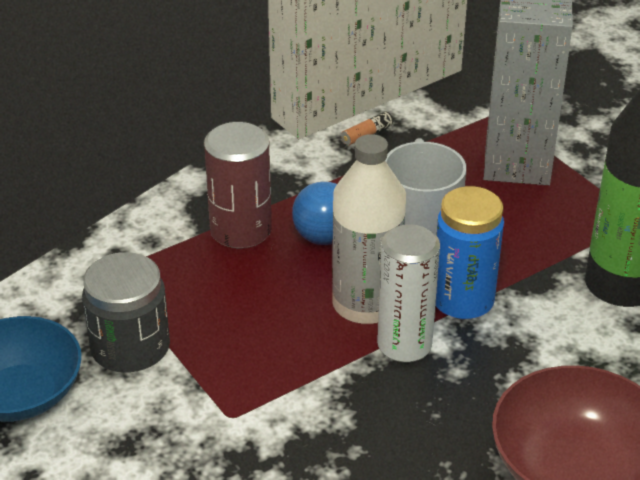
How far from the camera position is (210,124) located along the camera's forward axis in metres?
3.00

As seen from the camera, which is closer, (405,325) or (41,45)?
(405,325)

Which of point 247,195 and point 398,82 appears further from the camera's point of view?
point 398,82

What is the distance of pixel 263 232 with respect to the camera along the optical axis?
139.3 centimetres

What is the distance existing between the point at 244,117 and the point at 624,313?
70.71 inches

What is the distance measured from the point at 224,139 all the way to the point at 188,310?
0.579 feet

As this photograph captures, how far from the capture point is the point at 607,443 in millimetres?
1185

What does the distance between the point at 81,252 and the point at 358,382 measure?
34.4 cm

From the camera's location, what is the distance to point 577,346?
4.220ft

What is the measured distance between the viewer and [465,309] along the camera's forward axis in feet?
4.26

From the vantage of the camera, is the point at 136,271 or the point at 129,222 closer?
the point at 136,271

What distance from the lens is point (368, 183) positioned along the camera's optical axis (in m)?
1.22

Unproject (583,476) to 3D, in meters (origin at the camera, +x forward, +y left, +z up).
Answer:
(1.157, -0.231, -0.207)

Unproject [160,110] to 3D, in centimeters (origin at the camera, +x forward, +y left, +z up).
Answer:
(303.8, 36.7, 29.8)

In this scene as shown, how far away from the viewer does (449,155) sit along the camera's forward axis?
1396 millimetres

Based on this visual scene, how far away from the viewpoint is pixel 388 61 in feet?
5.15

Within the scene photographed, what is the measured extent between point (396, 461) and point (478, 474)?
73 mm
